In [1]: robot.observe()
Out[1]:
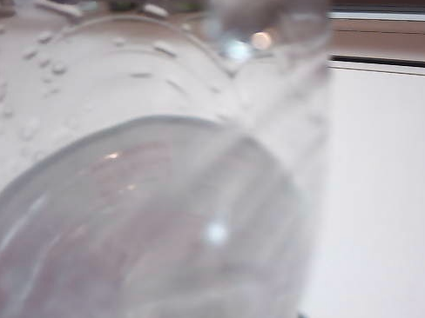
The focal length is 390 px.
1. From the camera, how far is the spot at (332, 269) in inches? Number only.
8.0
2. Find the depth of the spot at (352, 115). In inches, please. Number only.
12.6
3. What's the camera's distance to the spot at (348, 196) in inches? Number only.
9.6
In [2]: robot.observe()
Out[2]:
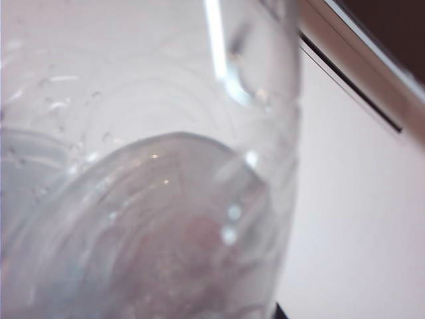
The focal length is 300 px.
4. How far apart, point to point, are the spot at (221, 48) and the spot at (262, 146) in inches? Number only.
4.6
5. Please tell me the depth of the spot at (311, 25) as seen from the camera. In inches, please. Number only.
17.4
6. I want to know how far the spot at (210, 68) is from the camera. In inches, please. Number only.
12.3
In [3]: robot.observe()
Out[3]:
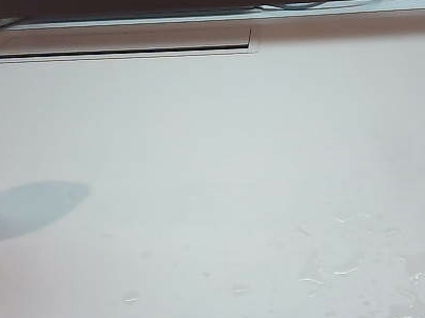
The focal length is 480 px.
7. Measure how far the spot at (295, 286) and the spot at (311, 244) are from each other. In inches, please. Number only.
1.5
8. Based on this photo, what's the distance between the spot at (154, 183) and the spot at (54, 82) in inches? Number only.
10.9
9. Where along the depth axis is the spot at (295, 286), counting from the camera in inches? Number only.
11.2
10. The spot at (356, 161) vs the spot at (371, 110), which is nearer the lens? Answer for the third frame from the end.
spot at (356, 161)
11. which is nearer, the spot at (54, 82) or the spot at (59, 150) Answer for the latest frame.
spot at (59, 150)
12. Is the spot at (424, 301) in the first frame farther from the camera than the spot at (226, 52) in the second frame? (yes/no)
no
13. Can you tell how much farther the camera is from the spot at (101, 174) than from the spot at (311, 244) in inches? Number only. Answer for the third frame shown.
4.0
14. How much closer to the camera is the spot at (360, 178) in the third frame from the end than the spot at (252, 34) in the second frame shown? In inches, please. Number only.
4.2
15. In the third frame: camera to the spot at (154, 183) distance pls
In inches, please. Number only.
15.4
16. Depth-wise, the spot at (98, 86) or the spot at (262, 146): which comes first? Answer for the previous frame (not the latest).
spot at (98, 86)
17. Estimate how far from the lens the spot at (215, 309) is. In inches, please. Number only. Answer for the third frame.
10.9
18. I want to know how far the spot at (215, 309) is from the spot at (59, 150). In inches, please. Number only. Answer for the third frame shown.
9.8
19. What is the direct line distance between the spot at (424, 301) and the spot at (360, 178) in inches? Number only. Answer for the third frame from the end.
3.6
